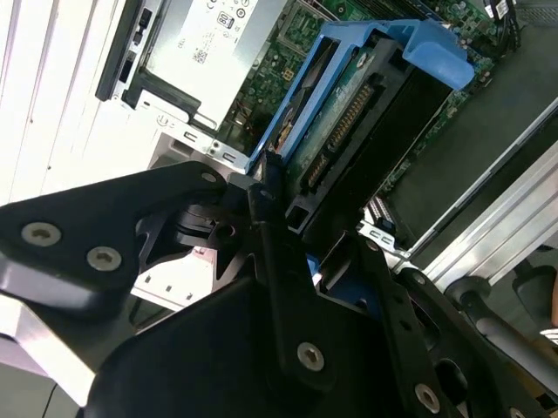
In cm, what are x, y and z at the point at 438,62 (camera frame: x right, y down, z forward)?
(4.9, -4.4, 10.5)

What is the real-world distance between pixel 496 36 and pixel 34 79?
22.41 inches

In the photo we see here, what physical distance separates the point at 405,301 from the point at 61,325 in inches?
3.26

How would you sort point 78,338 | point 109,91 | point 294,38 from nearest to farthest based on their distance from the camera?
point 78,338 → point 109,91 → point 294,38

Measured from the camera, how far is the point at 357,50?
0.451ft

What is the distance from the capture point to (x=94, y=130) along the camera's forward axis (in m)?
0.477

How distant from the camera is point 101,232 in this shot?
7.4cm

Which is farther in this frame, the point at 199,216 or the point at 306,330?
the point at 199,216

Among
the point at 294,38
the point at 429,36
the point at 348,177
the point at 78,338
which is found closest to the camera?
the point at 78,338

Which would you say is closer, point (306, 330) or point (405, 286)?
point (306, 330)

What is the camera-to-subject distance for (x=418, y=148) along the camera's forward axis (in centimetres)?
46.8

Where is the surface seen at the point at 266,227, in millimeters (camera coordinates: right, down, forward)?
(-3, 6, 96)

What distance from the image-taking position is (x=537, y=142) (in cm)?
30.1

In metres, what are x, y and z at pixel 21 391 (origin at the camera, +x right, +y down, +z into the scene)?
(-0.807, 0.581, 1.079)

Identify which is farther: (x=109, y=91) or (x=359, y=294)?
(x=109, y=91)

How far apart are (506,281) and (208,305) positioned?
6.697 ft

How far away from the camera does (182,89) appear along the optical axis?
0.295 meters

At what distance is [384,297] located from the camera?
0.094 metres

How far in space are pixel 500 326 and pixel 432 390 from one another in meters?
0.601

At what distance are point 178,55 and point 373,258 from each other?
24.4 cm

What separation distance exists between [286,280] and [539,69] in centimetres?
39.5

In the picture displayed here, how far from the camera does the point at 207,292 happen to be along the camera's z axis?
627mm

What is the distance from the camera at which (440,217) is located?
1.137 feet
